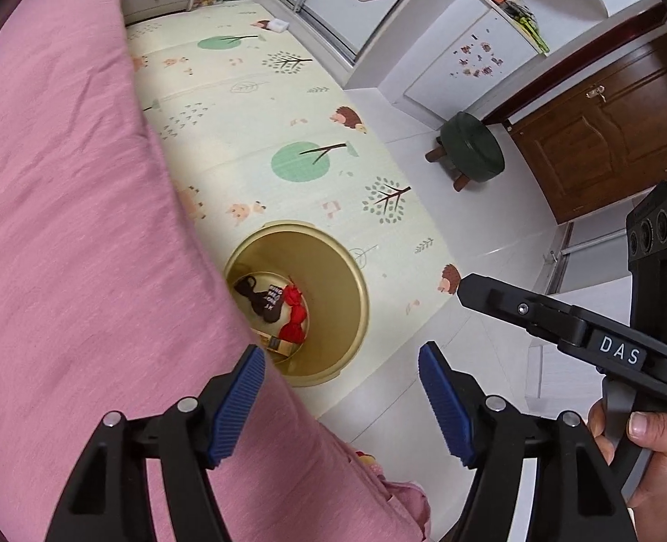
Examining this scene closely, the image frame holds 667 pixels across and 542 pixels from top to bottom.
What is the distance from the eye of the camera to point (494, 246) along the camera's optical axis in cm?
125.4

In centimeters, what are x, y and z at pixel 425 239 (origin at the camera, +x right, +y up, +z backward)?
(34.4, 11.8, -102.1)

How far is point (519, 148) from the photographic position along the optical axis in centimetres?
178.3

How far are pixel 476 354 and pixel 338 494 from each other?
40.97 inches

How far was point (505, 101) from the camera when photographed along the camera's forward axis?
1.146m

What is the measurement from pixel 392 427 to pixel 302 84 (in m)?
1.321

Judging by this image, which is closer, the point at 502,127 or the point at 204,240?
the point at 204,240

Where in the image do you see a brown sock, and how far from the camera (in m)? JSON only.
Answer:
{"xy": [267, 304], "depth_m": 0.709}

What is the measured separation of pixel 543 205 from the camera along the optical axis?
5.688 feet

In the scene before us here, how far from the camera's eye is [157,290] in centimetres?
18.2

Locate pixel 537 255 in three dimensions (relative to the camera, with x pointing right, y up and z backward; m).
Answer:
(1.308, 0.109, -1.476)

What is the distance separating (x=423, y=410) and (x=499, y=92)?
147.6 cm

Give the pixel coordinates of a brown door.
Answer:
[617, 122]

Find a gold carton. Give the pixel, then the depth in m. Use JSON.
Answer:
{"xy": [276, 343], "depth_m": 0.673}

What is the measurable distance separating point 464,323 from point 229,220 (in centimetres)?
93.1

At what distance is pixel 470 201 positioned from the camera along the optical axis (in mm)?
1250

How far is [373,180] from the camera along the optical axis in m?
0.986

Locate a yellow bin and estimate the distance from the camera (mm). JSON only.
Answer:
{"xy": [336, 251], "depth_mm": 549}

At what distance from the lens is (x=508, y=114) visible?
1.682 meters

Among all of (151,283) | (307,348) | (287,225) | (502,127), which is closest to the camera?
(151,283)

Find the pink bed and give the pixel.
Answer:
(65, 246)

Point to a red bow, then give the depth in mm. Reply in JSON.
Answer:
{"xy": [293, 315], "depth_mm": 731}

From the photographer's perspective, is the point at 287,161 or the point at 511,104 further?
the point at 511,104
